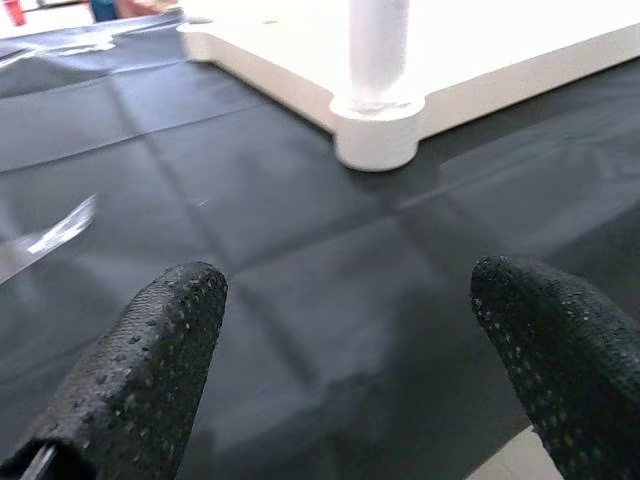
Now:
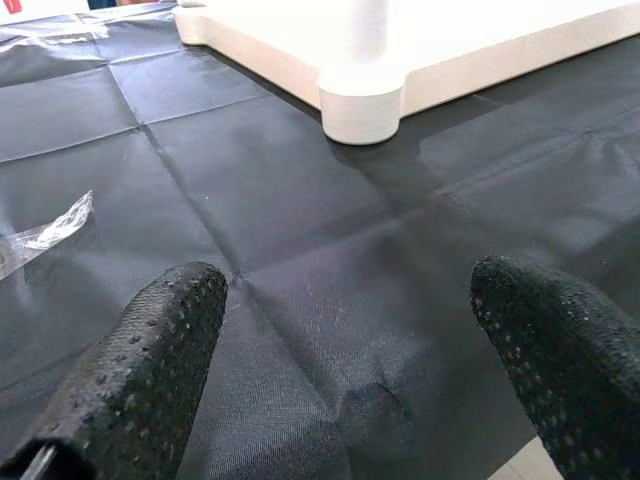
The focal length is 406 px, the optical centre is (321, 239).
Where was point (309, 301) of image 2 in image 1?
[297, 298]
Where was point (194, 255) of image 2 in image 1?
[189, 256]
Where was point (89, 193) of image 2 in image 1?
[89, 199]
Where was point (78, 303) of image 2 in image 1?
[78, 301]
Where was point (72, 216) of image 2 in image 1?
[73, 220]
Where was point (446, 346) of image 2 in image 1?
[427, 339]
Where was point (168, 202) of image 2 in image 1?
[165, 206]
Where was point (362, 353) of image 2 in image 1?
[347, 346]
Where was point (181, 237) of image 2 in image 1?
[177, 239]
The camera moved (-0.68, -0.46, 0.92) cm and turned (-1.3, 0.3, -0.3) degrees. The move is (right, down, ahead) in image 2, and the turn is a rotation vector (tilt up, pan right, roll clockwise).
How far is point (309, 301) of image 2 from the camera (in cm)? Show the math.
Same point in image 1: (297, 298)
Lens distortion: small
Without the rotation = (297, 298) rotated by (1.3, -0.3, 0.3) degrees = (295, 289)
Shift in x = 295 − 309 = -14 px
Pixels from centre = 295 − 321 = -26 px
Depth = (focal length × move right − pixels from centre × move ahead) / shift = (406 × (-0.68) − (-26) × 0.92) / (-14) = (-276.08 − (-23.92)) / (-14) = -252.16 / (-14) = 18.0 cm
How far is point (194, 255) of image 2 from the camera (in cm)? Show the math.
Same point in image 1: (189, 256)
Lens distortion: small
Without the rotation = (189, 256) rotated by (1.3, -0.3, 0.3) degrees = (187, 246)
Shift in y = 246 − 255 = -9 px, too small to triangulate
Estimated depth ≈ 20.4 cm
